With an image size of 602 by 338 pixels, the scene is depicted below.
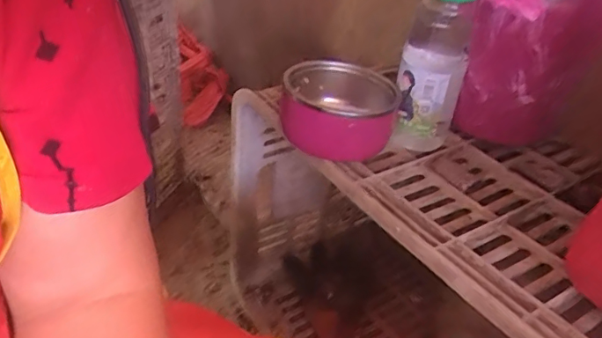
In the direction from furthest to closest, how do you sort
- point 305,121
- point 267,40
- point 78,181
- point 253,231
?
point 267,40 → point 253,231 → point 305,121 → point 78,181

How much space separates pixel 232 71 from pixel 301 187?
71.3 cm

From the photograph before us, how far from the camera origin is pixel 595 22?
464 millimetres

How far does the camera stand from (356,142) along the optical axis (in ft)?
1.494

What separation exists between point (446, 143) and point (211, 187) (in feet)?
2.022

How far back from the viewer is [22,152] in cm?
21.8

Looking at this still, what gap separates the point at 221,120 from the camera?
1.281 meters

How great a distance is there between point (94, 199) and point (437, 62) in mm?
341

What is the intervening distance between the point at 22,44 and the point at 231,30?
1115mm

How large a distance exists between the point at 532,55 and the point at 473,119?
103mm

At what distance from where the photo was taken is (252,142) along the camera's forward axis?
0.659m

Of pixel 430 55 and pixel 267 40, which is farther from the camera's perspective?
pixel 267 40

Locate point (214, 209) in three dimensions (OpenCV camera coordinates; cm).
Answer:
(-17.9, 8.4, 106.2)

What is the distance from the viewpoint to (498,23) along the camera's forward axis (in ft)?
1.590

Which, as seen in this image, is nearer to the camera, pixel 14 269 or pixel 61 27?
pixel 61 27

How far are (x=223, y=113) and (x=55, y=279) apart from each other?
105.4 centimetres

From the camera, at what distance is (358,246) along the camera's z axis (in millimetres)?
958

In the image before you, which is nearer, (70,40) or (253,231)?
(70,40)

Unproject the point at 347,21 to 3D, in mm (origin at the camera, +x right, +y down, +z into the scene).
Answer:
(81, -257, 898)

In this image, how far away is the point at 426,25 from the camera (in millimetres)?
472

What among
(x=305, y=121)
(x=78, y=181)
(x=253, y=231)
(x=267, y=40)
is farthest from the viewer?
(x=267, y=40)

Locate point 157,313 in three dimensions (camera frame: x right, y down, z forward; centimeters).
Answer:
(-8.4, 8.5, 30.2)

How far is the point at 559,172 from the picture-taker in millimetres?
516
